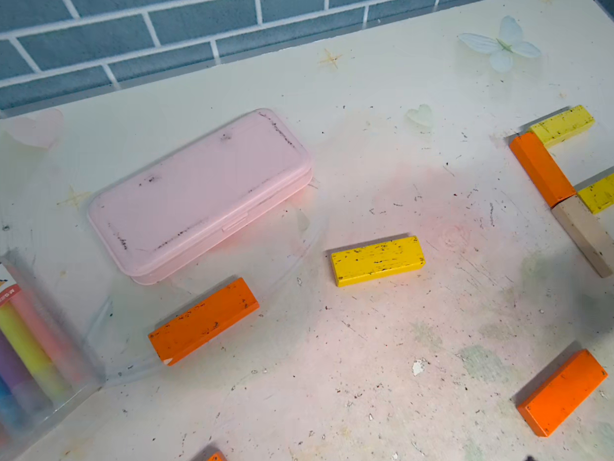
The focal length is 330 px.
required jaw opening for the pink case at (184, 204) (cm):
9
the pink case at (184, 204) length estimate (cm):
19
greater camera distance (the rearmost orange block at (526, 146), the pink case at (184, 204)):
rearmost orange block
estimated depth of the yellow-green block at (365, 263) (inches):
13
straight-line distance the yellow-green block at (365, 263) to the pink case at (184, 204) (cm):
17
